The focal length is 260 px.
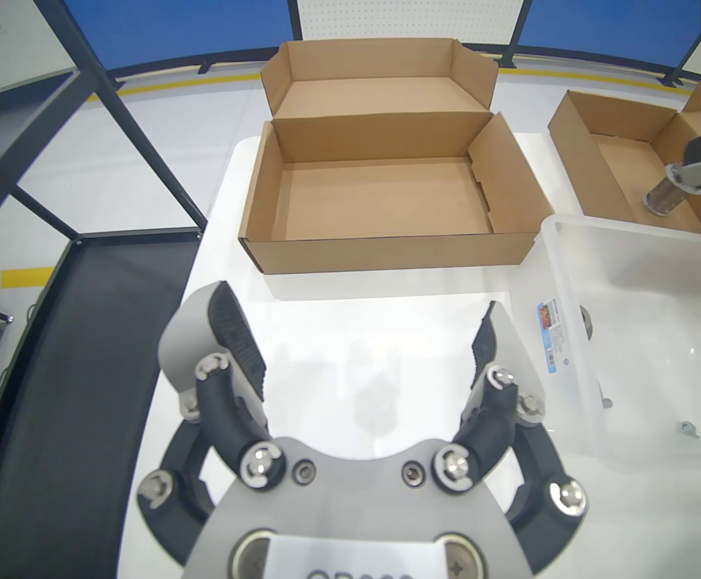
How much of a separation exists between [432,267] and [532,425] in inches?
9.72

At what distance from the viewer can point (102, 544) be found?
0.894ft

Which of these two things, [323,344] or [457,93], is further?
[457,93]

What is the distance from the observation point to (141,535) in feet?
0.666

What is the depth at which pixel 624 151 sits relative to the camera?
1.311 feet

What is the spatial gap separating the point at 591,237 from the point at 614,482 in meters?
0.225

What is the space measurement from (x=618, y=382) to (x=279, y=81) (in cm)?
58.3

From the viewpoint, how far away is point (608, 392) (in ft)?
0.801

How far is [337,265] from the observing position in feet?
0.976

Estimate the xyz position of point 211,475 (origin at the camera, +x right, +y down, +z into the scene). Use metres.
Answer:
(-0.119, 0.164, 0.225)

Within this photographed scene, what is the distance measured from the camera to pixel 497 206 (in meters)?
0.326

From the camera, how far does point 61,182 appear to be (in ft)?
4.013

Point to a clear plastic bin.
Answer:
(553, 257)

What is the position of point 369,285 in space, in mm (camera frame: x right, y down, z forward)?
(28, -7, 302)

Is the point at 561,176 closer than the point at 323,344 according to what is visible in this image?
No

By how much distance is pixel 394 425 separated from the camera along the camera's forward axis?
0.784 feet

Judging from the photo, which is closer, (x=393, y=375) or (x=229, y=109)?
(x=393, y=375)

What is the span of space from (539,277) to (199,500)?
0.930ft
